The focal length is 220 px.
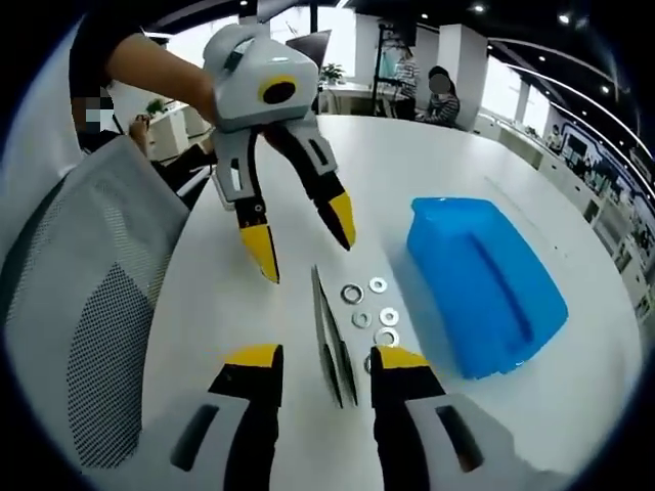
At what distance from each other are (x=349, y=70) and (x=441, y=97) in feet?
8.74

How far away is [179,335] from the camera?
14.0cm

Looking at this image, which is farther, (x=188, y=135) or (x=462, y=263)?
(x=188, y=135)

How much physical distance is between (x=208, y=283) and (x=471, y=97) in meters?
4.78

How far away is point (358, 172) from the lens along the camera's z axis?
33.2 cm

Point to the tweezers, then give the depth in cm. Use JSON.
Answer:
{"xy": [330, 327], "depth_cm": 15.7}

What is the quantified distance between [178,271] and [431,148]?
1.873 ft

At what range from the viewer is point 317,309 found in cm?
16.7

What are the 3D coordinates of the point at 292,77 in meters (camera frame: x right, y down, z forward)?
(-0.023, -0.109, 0.104)

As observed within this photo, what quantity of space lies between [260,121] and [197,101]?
0.257 ft

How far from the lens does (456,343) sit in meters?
0.14

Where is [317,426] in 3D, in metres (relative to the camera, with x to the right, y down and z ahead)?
(-0.007, 0.113, 0.105)

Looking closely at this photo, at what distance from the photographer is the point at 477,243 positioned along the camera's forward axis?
0.22 meters

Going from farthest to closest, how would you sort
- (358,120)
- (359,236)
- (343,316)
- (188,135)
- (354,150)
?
(188,135) > (358,120) > (354,150) > (359,236) > (343,316)

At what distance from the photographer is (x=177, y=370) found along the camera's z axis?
0.12 meters

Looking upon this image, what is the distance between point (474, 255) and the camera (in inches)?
8.21

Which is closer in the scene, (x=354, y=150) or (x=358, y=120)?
(x=354, y=150)

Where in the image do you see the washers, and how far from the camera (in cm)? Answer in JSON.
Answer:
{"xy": [353, 295], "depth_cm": 17.7}

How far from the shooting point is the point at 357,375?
13.0cm
